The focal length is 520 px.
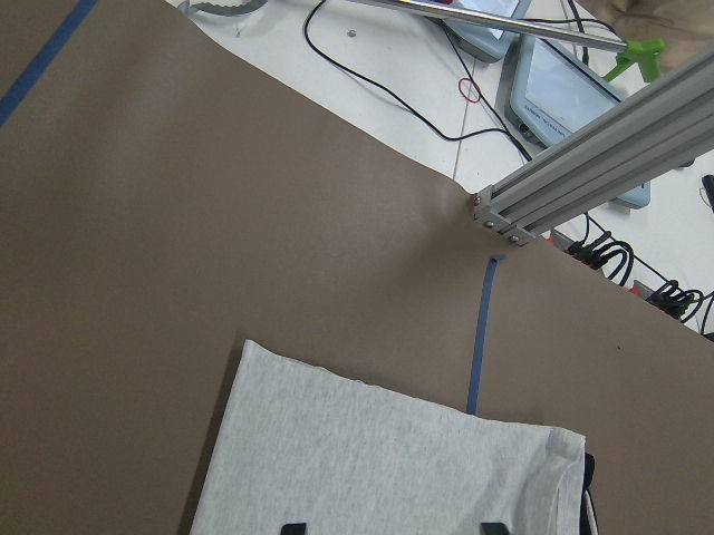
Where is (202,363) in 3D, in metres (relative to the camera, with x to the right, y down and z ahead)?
(-0.101, 0.061, 0.339)

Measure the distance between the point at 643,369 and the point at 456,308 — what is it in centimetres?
25.4

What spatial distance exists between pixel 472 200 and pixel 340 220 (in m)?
0.15

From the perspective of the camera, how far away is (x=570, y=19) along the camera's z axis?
979 mm

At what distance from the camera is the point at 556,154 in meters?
0.43

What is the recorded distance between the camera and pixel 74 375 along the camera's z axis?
301 mm

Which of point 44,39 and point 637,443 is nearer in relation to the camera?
point 44,39

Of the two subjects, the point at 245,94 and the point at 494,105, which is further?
the point at 494,105

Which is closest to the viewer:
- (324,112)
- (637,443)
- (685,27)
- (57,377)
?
(57,377)

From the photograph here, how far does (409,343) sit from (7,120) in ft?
1.06

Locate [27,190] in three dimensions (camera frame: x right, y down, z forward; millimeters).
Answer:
(-206, -50, 323)

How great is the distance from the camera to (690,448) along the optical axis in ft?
1.82

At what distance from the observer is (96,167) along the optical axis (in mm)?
348

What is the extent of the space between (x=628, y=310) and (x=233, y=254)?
44.9 centimetres

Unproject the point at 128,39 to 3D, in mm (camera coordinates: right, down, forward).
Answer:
(-173, -175, 391)

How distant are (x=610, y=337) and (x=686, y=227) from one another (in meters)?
0.51

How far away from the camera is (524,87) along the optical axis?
77.0cm

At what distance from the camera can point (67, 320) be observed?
30.9cm

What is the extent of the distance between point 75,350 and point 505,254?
382 millimetres

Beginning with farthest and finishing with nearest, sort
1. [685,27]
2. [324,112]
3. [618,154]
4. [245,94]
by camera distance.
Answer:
[685,27] → [324,112] → [245,94] → [618,154]

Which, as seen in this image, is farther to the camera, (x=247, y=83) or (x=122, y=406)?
(x=247, y=83)

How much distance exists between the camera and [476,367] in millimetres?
451

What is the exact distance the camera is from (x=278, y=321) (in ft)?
1.23
